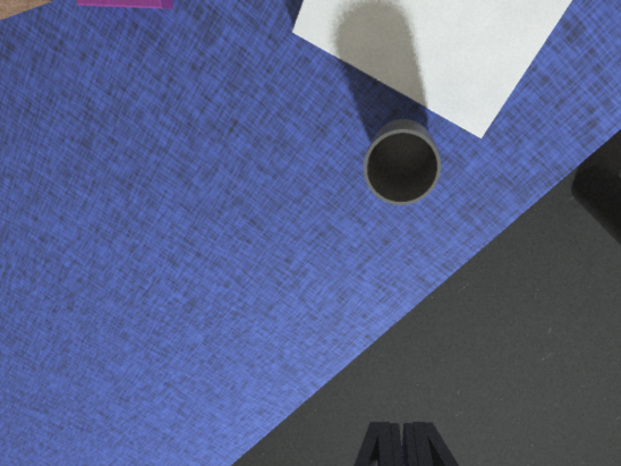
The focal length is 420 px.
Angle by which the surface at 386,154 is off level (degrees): 0
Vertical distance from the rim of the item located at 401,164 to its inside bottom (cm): 5.3
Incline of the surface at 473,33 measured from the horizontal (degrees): 0
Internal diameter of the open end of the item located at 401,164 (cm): 4.9
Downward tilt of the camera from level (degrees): 62
